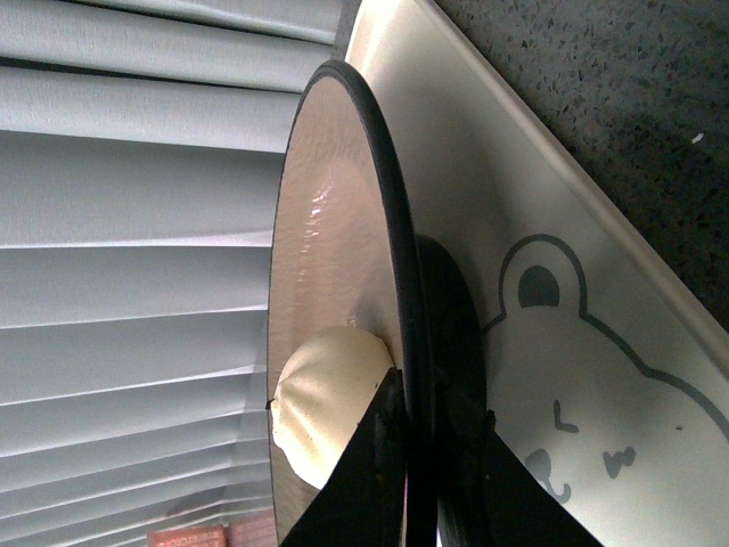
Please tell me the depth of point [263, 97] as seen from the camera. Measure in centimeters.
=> 32.8
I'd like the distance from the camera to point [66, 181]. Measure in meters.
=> 0.348
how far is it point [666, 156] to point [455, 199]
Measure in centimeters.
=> 7.8
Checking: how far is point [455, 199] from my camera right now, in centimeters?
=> 17.2
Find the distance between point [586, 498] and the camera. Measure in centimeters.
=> 11.9
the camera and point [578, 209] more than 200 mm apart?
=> No
